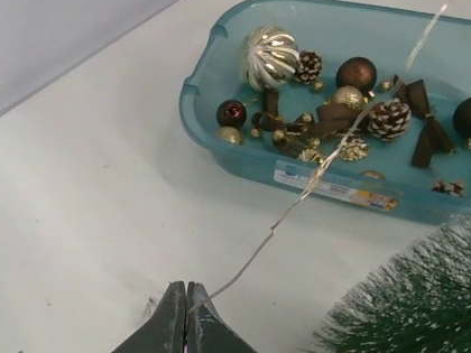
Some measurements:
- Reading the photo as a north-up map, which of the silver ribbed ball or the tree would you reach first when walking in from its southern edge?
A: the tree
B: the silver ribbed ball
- A: the tree
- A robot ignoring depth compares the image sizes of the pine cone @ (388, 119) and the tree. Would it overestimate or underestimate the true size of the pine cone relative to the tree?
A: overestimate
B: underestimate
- B: underestimate
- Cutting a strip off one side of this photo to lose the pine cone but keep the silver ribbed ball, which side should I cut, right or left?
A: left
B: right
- B: right
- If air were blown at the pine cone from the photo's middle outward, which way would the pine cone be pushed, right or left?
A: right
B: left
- A: right
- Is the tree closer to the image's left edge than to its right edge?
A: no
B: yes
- A: no
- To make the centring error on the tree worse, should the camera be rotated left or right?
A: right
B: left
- B: left
